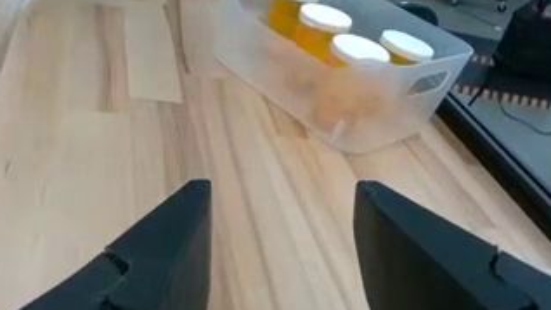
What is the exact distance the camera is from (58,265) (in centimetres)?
27.0

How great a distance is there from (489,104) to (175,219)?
321.7 cm

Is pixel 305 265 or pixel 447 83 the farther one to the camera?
pixel 447 83

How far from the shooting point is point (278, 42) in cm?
44.7

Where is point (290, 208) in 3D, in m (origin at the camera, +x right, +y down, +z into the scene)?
(0.009, 0.033, 0.360)

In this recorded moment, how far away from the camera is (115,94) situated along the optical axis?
410mm

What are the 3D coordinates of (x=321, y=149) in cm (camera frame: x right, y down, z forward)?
(3.4, -0.5, 43.2)

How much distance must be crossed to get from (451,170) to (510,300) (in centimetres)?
41.2

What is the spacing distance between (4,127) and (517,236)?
1.159 ft

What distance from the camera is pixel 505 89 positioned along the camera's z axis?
3.36 metres

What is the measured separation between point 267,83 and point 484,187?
0.626 feet

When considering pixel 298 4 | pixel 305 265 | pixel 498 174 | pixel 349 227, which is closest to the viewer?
pixel 305 265

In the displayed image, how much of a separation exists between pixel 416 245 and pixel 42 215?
0.836ft

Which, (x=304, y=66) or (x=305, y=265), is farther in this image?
(x=304, y=66)

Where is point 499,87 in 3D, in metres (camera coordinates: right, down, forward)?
(1.309, -0.402, 3.361)

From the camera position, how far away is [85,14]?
50.9 cm

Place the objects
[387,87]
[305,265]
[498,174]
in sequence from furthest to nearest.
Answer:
[498,174], [387,87], [305,265]

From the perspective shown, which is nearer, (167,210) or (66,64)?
(167,210)

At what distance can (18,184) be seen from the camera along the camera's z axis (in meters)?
0.30

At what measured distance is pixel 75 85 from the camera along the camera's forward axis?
405mm

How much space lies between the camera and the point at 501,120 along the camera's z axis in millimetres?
2930

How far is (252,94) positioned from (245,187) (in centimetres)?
12.9

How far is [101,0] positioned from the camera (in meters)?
0.55
